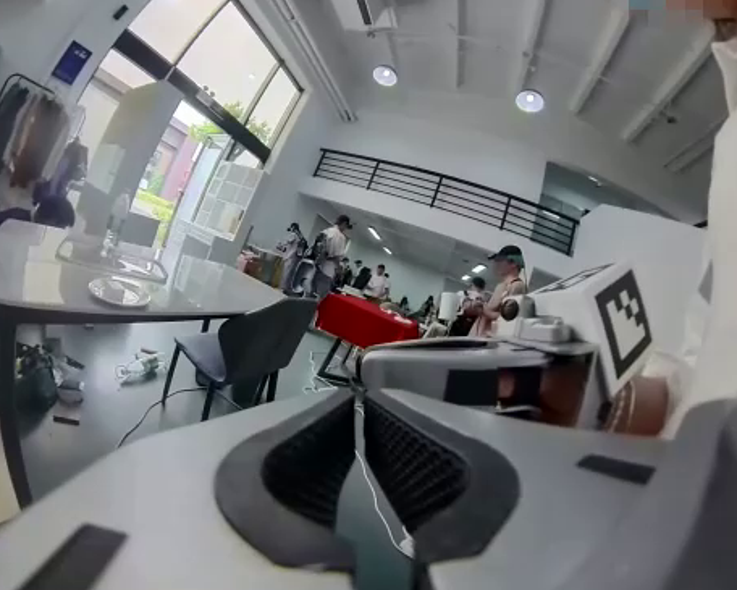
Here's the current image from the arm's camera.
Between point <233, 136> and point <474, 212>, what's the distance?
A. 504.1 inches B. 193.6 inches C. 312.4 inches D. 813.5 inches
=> B
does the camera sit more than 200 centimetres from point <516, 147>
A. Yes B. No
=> A
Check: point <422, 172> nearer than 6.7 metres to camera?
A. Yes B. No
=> A
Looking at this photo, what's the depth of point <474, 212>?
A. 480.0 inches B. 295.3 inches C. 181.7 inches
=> C
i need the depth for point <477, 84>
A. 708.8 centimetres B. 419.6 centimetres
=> B
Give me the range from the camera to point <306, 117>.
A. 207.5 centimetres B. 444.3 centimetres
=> B
